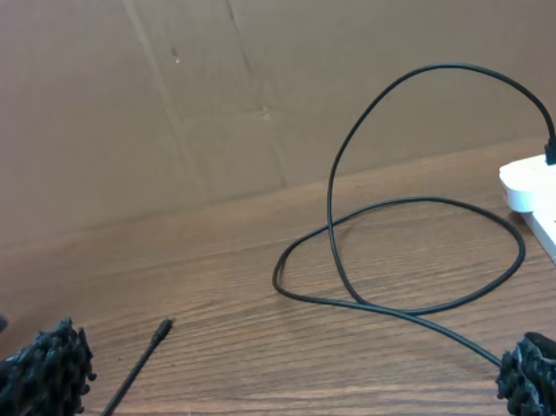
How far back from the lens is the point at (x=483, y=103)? About 54.6 cm
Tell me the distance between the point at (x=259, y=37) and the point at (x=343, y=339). About 41.2 cm
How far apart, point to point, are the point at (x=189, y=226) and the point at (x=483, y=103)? About 44.7 cm
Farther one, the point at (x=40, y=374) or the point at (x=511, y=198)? The point at (x=511, y=198)
